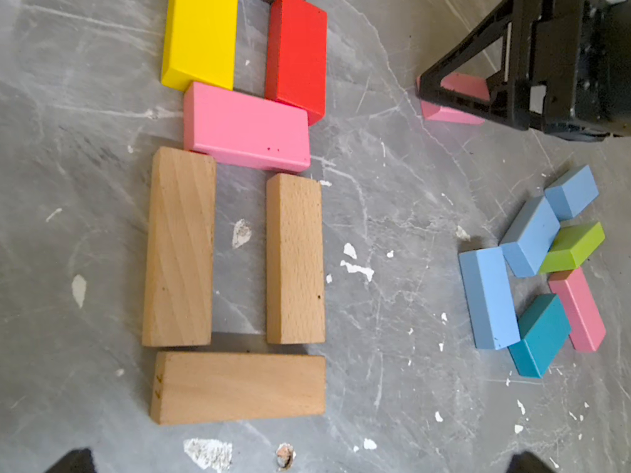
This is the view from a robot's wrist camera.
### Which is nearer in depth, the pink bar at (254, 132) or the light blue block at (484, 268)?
The pink bar.

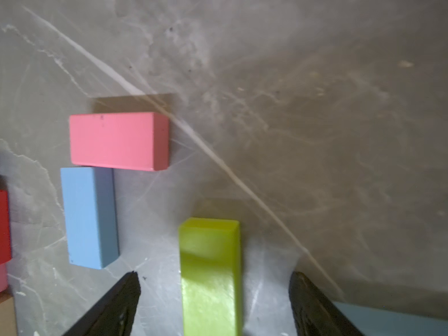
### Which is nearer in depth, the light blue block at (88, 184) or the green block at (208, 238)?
The green block.

